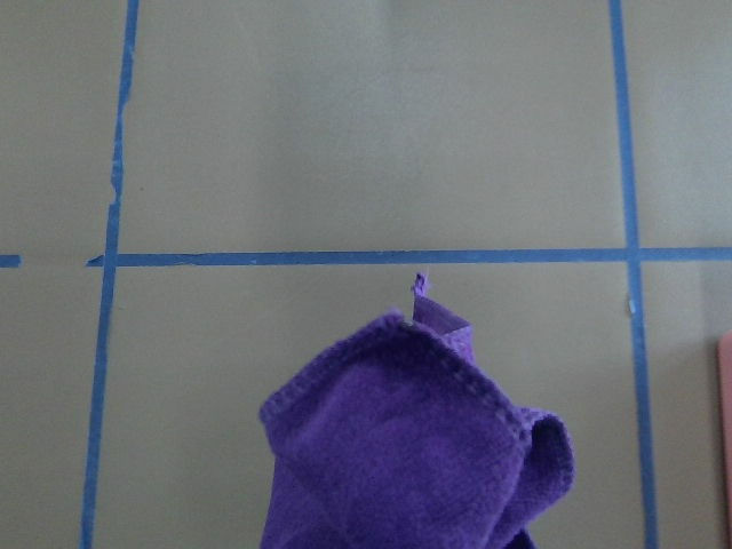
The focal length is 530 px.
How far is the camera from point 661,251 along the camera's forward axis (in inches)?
15.79

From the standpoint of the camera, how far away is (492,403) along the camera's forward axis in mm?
142

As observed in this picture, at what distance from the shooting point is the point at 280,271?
0.406 meters

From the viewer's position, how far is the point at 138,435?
39.0 centimetres

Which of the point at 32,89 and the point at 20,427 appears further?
the point at 32,89

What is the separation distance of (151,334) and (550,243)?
0.311m

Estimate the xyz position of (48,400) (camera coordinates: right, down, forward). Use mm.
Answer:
(-238, 96, 394)

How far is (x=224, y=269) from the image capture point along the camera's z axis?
0.407 meters

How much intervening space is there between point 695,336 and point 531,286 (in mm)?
125

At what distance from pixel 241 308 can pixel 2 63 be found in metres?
0.291

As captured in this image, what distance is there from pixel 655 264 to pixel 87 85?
47.2 centimetres

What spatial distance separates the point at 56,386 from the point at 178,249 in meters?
0.135

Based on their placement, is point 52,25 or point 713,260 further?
point 52,25

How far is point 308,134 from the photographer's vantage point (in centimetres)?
42.2

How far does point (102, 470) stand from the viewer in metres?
0.386

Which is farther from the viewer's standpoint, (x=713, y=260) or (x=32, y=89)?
(x=32, y=89)

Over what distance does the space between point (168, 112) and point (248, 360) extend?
0.690 ft

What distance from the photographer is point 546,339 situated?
0.393m

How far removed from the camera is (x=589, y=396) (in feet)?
1.266

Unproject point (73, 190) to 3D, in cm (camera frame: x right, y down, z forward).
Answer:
(-23.2, -6.5, 41.8)

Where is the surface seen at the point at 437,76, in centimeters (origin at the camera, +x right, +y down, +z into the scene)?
(5.6, -15.8, 42.6)
